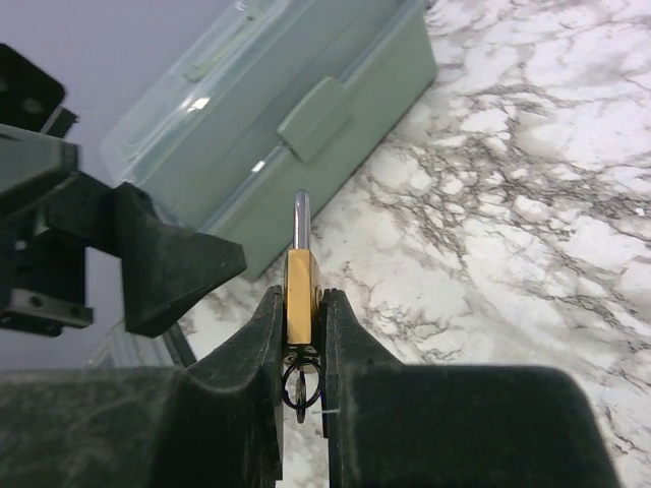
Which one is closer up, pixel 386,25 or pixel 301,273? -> pixel 301,273
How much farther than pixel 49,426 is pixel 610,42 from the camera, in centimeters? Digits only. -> 40.3
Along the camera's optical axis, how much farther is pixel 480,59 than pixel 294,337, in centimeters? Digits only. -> 42.4
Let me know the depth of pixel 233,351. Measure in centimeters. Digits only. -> 8.8
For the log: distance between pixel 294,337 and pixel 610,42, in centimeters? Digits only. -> 52.0
